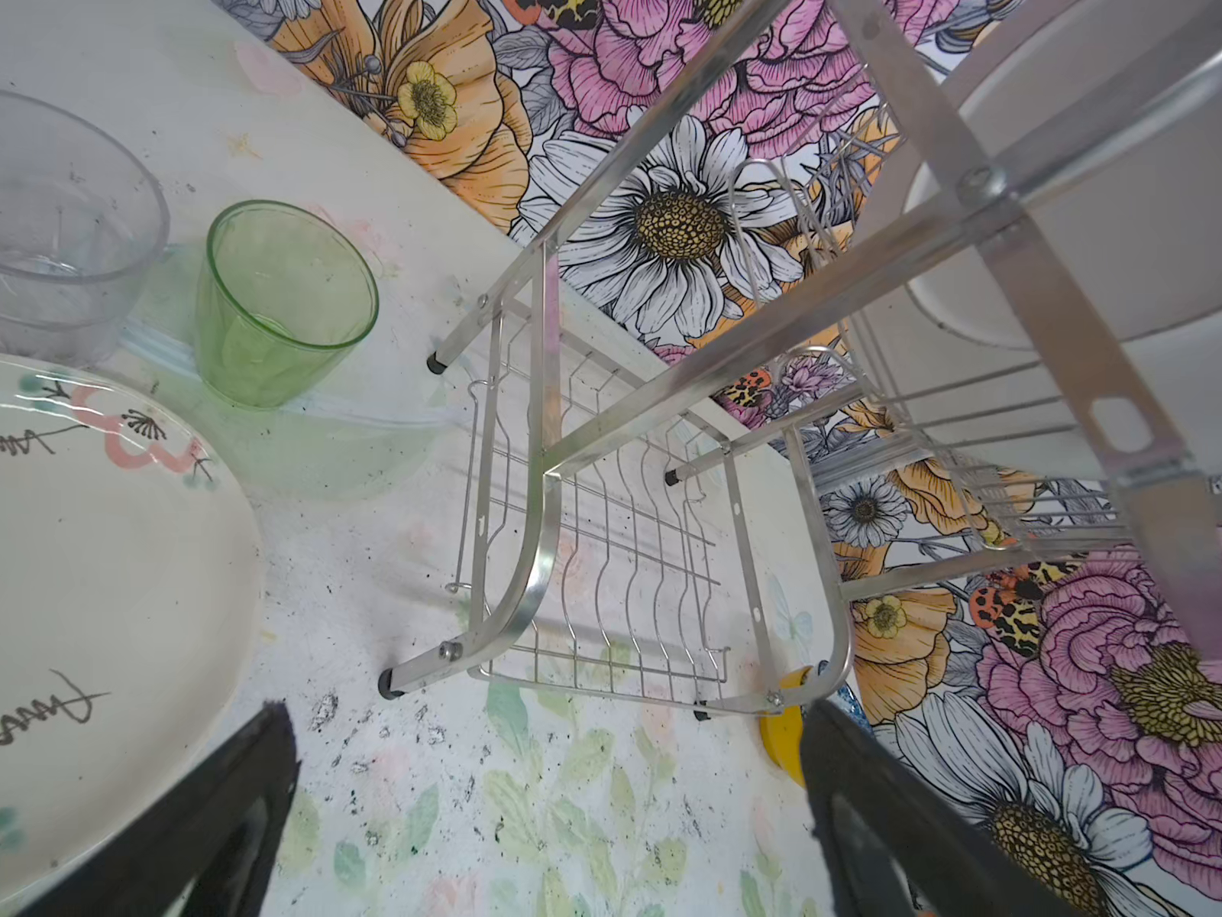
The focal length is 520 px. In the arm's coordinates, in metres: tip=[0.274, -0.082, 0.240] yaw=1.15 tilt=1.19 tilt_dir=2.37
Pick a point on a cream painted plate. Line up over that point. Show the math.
Cream painted plate: pixel (36, 556)
Spot straight below the gripper: (220, 787)
Gap right in the image ≈ -0.100 m
Gap up in the image ≈ 0.078 m
Image right, in the arm's axes = (cos(yaw), sin(yaw)) = (cos(1.15), sin(1.15)) = (0.408, 0.913)
Image up, in the arm's axes = (-sin(yaw), cos(yaw)) = (-0.913, 0.408)
Move = gap right * image right + gap up * image up = -0.100 * (0.408, 0.913) + 0.078 * (-0.913, 0.408) = (-0.112, -0.059) m
Target = tip + move = (0.274, -0.082) + (-0.112, -0.059) = (0.162, -0.141) m
Length of the move = sqrt((-0.112)^2 + (-0.059)^2) = 0.127 m
Lined up to begin with (within 0.02 m)? 0.127 >= 0.02, so no
